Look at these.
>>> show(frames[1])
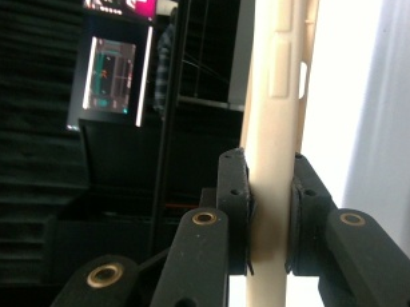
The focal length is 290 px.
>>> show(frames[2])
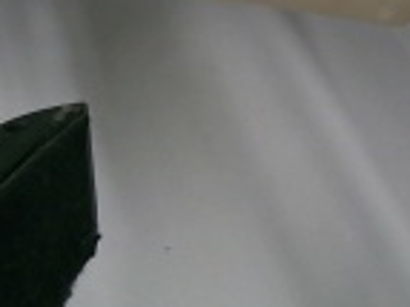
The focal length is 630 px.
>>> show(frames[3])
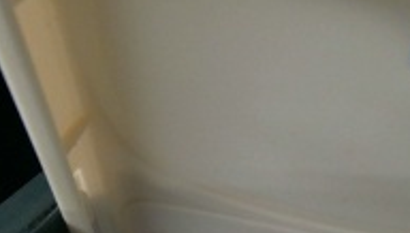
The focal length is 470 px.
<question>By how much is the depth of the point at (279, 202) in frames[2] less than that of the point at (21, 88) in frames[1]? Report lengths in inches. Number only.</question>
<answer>76.4</answer>
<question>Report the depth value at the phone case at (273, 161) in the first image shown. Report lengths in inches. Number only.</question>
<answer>3.0</answer>
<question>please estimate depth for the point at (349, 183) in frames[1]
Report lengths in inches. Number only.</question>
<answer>7.9</answer>
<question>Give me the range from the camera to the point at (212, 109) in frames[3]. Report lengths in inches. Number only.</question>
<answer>2.8</answer>
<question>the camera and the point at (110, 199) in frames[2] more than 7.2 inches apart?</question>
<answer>Yep</answer>
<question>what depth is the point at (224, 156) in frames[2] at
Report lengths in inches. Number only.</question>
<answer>9.1</answer>
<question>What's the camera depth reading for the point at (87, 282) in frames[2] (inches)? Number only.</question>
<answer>8.8</answer>
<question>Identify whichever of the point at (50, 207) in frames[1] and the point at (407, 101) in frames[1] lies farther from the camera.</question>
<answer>point at (50, 207) in frames[1]</answer>
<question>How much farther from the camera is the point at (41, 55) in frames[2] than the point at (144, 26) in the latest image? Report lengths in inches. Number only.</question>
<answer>8.5</answer>
